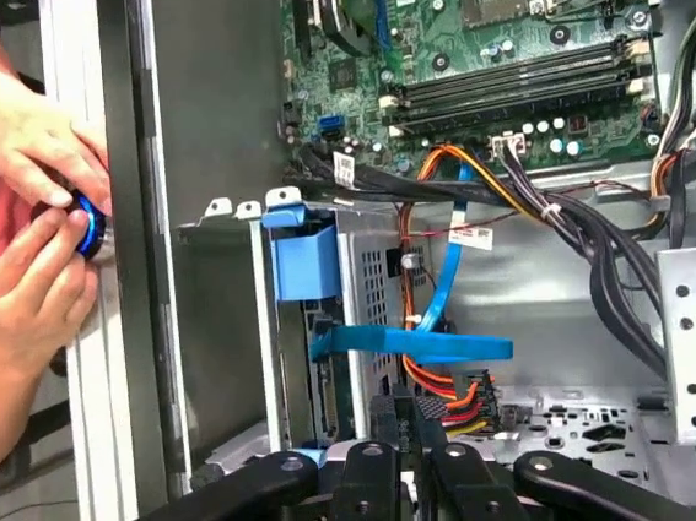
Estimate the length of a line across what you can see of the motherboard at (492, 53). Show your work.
Physical span ≈ 24.6 cm
Edge pixels: (285, 53), (652, 53)
Apparent span = 652 − 285 = 367 px
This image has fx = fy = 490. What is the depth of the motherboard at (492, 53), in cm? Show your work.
Depth = focal length × physical span ÷ apparent span = 490 × 24.6 ÷ 367 = 32.8 cm
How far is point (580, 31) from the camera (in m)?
0.29
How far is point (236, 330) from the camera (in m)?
0.28
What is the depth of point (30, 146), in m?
0.42
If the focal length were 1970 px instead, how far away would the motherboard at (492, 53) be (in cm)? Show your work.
Depth = focal length × physical span ÷ apparent span = 1970 × 24.6 ÷ 367 = 132.0 cm
